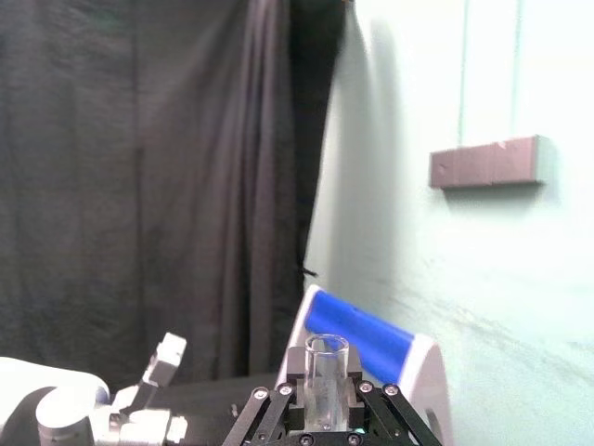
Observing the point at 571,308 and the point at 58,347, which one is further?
the point at 58,347

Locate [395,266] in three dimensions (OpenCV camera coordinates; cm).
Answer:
(27.3, 10.7, 104.9)

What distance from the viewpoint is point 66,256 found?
3.920 ft

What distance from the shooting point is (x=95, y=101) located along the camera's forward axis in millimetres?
1176

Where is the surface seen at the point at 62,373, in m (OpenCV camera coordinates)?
(-0.320, 0.194, 0.486)

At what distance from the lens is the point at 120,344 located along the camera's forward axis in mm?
1248

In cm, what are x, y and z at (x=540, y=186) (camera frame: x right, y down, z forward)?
(44.8, -8.0, 67.7)

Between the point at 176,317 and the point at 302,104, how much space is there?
859 millimetres

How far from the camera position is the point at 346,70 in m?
1.338

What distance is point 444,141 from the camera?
0.894 m

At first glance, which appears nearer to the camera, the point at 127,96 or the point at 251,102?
the point at 251,102

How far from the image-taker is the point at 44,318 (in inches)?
47.12

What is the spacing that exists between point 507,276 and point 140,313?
111.7cm

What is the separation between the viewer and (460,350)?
830mm

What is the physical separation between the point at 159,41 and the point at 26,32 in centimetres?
39.0

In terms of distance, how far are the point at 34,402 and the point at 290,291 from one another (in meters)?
0.683

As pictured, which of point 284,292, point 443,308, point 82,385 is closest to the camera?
point 82,385

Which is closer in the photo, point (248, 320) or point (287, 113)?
point (287, 113)

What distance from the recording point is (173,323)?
50.21 inches

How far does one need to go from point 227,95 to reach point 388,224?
69.6 centimetres

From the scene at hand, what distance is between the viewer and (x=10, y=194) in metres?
1.151

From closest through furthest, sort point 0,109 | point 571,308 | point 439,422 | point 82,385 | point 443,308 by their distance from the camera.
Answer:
point 439,422
point 82,385
point 571,308
point 443,308
point 0,109

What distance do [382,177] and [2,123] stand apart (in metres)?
1.196
